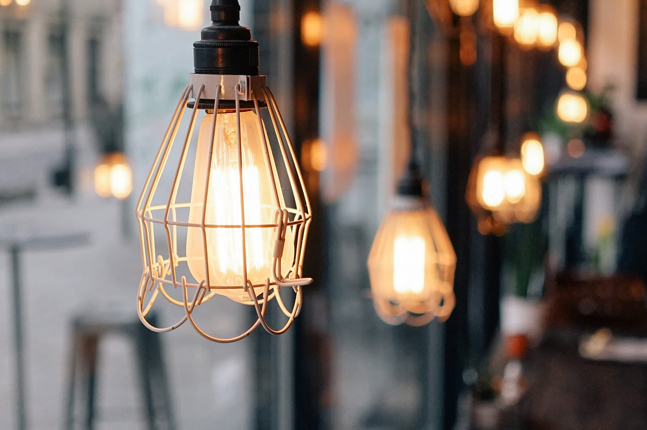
The range from the camera to the blurred potted plant at (522, 286) is 9.7 ft.
The estimate for the length of the blurred potted plant at (522, 286) is 1.2 ft.
Edge to edge, the metal cage frame at (169, 221) spans 0.4 ft.
The distance of the metal cage frame at (169, 221) from the blurred potted plant at (522, 286) is about 7.5 ft.
